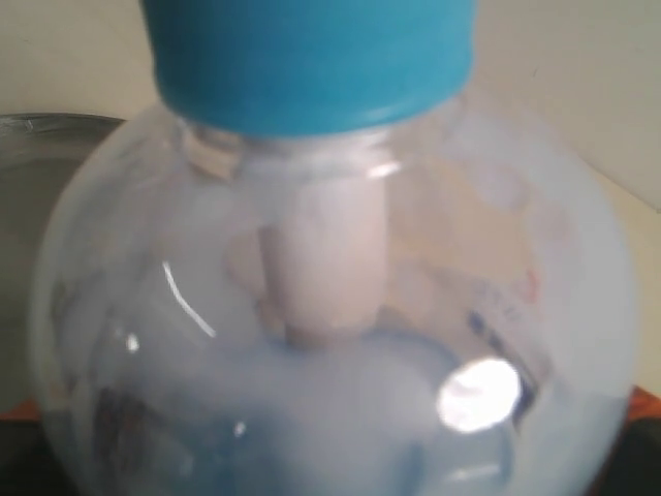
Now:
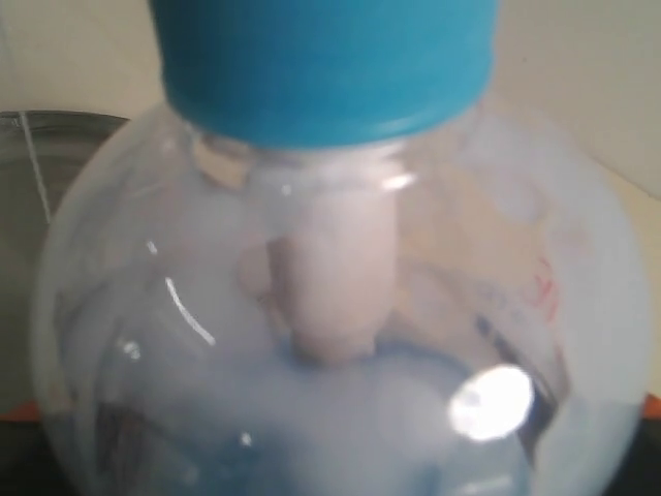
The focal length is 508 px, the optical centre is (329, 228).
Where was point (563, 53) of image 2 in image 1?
[556, 60]
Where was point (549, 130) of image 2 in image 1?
[542, 137]
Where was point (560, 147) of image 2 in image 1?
[552, 153]
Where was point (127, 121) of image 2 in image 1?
[123, 121]
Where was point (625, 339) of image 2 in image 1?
[615, 343]
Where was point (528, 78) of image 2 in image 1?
[521, 84]
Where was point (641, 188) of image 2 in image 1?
[631, 195]
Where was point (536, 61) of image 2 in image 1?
[529, 68]
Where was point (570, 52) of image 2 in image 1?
[563, 59]
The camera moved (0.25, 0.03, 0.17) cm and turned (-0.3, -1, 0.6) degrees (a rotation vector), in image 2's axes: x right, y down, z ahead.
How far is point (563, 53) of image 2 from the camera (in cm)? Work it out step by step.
Match in image 1: (556, 60)
Lens distortion: small
With the camera's turn undone = (556, 60) rotated by (0.3, 1, -0.6) degrees = (565, 53)
Parallax in x = 565 − 563 = 2 px, too small to triangulate
Depth ≈ 44.3 cm
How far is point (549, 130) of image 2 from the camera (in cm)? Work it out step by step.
Match in image 1: (542, 137)
Lens distortion: small
With the camera's turn undone = (542, 137) rotated by (0.3, 1, -0.6) degrees = (552, 131)
Parallax in x = 552 − 549 = 3 px, too small to triangulate
Depth ≈ 46.3 cm
